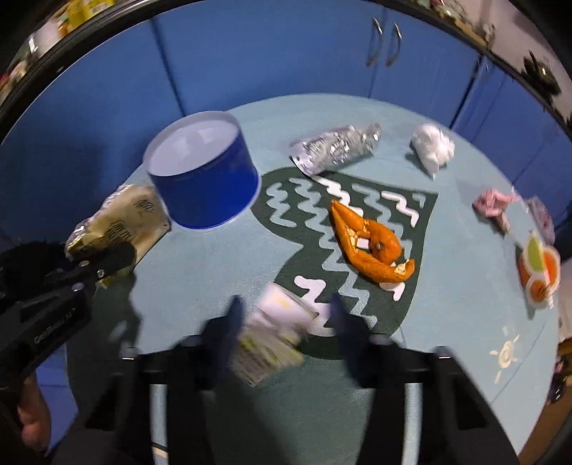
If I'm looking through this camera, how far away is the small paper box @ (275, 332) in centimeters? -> Estimated at 11.0 cm.
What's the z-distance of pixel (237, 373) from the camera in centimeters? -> That's 10.0 cm.
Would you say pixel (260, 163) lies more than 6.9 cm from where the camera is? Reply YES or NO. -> YES
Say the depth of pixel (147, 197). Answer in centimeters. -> Its depth is about 11.4 cm.
